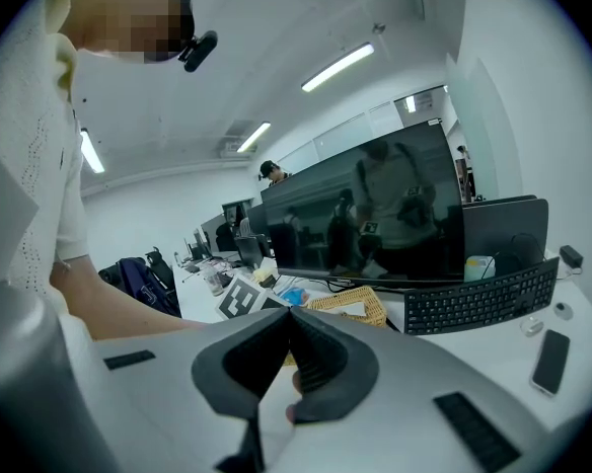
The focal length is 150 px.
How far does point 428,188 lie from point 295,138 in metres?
3.467

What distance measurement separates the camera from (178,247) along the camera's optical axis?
9.778 ft

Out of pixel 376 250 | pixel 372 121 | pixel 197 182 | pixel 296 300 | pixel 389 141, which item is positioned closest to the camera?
pixel 389 141

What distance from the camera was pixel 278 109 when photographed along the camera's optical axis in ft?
9.435

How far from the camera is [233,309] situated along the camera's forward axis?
17.8 centimetres

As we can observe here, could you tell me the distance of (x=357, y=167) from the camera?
0.343 metres

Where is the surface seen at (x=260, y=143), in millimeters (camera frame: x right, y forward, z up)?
(-964, 3648, 2513)

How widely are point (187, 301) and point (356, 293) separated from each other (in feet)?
3.360

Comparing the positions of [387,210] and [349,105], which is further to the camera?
[349,105]

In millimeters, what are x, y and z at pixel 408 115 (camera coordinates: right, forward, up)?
(1815, 1727, 1915)

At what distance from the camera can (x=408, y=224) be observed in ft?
0.975

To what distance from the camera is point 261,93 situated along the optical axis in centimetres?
230.4

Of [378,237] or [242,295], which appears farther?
[378,237]

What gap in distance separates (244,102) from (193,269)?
3222 millimetres

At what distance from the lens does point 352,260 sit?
1.350 feet

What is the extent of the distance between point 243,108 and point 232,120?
1.233 feet

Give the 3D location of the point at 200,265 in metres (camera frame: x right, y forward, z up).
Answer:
(-1.215, 1.737, -0.382)

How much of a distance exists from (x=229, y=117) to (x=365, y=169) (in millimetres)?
3710

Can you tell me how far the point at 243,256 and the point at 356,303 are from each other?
93.9cm

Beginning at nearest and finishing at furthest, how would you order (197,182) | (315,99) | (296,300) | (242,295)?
1. (242,295)
2. (296,300)
3. (315,99)
4. (197,182)

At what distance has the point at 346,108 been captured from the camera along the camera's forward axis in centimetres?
215.3

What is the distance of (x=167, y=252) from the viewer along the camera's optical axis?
279.9cm
